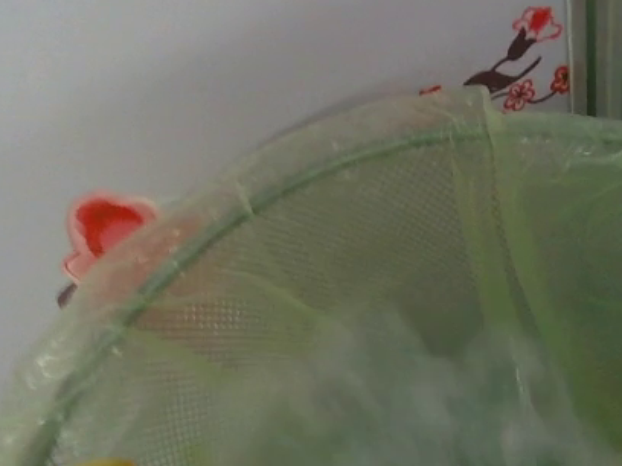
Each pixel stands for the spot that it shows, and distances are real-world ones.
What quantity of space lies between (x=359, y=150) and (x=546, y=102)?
0.175 m

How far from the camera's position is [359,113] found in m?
0.237

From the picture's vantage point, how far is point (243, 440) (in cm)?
25.4

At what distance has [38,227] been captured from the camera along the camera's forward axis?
28.5 centimetres

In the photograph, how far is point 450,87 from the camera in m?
0.316

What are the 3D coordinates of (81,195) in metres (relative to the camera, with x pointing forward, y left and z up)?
(0.283, 0.104, 0.017)

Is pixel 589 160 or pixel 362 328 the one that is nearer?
pixel 589 160

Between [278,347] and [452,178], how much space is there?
0.341 ft

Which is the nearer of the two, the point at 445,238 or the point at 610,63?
the point at 445,238

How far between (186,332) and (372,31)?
0.531 ft

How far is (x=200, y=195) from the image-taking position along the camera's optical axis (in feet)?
0.780

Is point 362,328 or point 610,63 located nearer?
point 362,328

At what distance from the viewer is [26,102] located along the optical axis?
0.822 ft

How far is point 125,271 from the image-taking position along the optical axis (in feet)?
0.717

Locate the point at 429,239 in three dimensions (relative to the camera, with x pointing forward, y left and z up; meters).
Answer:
(0.254, -0.051, -0.003)

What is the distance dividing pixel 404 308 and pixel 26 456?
16.5 cm

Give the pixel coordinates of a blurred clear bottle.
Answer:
[381, 463]

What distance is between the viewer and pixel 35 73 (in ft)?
0.805
